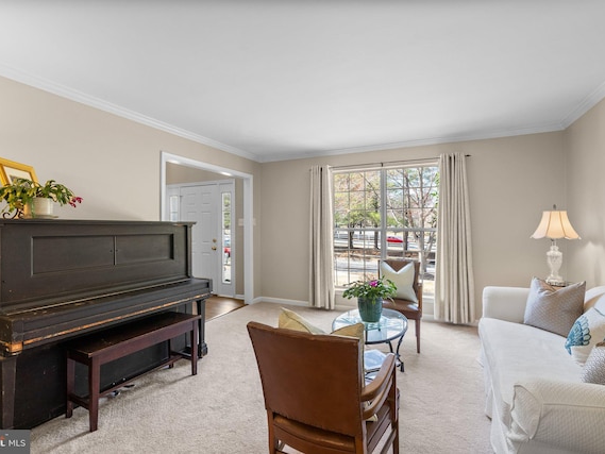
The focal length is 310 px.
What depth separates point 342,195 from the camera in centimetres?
496

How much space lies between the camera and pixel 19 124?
7.53 feet

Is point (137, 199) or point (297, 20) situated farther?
point (137, 199)

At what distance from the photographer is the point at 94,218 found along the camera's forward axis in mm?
2765

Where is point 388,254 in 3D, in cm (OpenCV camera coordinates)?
(128, 41, 464)

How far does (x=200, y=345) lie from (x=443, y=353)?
8.11ft

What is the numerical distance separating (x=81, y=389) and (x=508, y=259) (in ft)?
15.1

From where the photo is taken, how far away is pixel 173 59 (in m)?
2.13

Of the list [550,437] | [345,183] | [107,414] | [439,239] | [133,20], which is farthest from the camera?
[345,183]

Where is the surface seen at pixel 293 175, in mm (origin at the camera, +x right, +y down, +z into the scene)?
(-147, -847, 5095)

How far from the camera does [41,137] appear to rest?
242 centimetres

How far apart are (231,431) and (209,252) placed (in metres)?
3.96

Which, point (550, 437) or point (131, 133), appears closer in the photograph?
point (550, 437)

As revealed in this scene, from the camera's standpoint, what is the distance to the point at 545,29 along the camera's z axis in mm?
1866

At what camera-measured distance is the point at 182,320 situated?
2.61m

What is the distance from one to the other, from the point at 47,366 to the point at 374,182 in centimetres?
422

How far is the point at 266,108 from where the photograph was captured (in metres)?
3.09

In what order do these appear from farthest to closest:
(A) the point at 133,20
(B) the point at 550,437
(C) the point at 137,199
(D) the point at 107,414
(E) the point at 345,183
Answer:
1. (E) the point at 345,183
2. (C) the point at 137,199
3. (D) the point at 107,414
4. (A) the point at 133,20
5. (B) the point at 550,437

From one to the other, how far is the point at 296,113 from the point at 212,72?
3.53 feet

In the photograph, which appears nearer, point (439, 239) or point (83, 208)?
point (83, 208)

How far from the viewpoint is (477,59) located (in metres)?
2.19

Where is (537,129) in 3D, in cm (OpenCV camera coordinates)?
(281, -117, 375)

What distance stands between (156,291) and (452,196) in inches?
143
